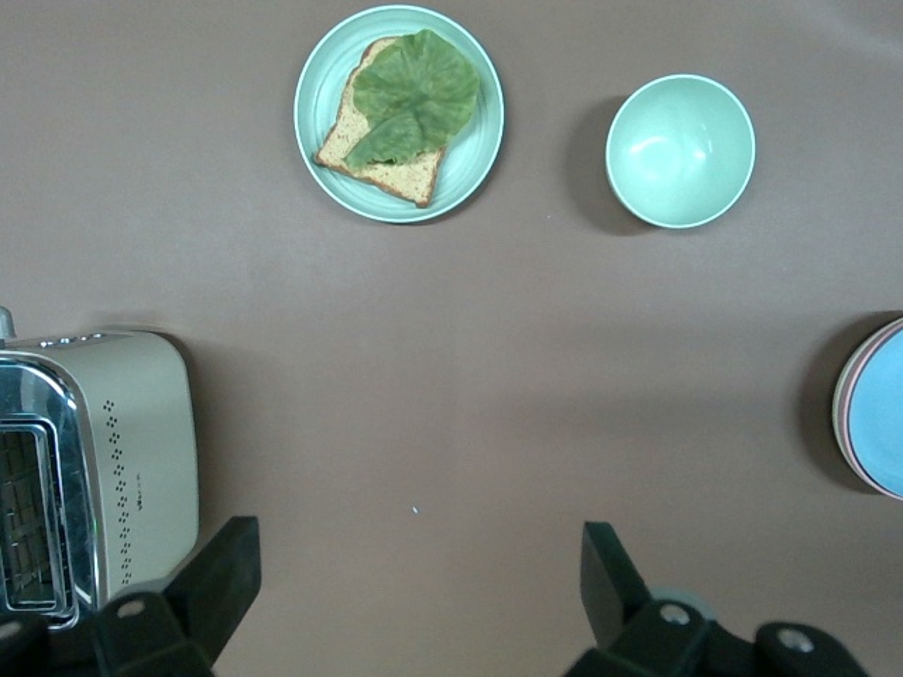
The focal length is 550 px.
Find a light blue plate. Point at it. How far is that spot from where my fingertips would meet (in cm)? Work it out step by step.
Where the fingertips would meet: pixel (421, 551), depth ~ 16.4 cm
Light blue plate: pixel (471, 154), depth ~ 53.2 cm
Forward = object depth - fingertip depth = 53.2 - 16.4 = 36.8 cm
Right of the fingertips ~ 2.6 cm
Down from the fingertips ~ -24.8 cm
Total distance = sqrt(forward**2 + right**2 + down**2) = sqrt(36.8**2 + 2.6**2 + (-24.8)**2) = 44.5 cm
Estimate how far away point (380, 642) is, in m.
0.604
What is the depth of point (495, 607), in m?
0.598
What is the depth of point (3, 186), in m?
0.545
